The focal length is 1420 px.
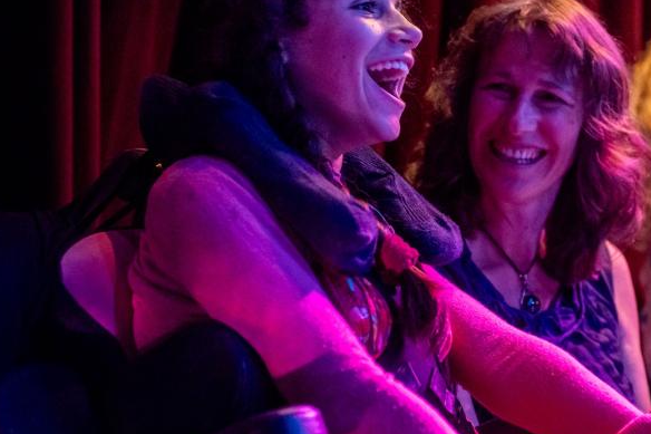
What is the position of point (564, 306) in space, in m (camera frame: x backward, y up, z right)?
(-2.28, -0.14, 0.39)

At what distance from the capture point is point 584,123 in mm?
2282

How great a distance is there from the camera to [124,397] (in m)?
1.37

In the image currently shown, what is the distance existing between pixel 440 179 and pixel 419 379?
0.78m

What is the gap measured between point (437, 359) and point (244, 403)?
418mm

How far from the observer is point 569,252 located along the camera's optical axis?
229 cm

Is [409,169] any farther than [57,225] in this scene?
Yes

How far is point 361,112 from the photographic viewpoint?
65.1 inches

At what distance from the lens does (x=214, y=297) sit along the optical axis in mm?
1387

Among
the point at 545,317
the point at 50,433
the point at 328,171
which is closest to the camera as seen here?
the point at 50,433

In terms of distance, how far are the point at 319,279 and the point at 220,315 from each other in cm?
16

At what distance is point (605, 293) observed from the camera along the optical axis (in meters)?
2.37

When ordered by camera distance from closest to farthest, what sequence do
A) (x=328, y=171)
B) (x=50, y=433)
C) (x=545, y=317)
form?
(x=50, y=433)
(x=328, y=171)
(x=545, y=317)

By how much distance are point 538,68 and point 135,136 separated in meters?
0.69

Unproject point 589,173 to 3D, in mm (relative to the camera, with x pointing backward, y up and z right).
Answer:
(-2295, 71, 431)

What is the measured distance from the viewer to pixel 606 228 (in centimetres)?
231

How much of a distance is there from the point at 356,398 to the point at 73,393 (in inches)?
11.1

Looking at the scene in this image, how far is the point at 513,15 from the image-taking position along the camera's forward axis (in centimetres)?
230

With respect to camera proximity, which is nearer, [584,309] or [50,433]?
[50,433]

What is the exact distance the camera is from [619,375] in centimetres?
226

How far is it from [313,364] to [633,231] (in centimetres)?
113

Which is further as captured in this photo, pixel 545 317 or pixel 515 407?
pixel 545 317

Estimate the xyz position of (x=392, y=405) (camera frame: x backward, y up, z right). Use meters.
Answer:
(-1.35, -0.18, 0.06)
